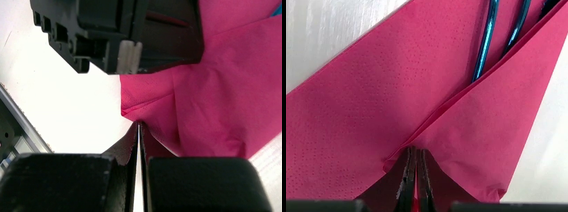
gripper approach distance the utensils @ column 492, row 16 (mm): 39
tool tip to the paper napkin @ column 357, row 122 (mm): 38
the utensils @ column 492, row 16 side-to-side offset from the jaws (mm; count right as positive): 38
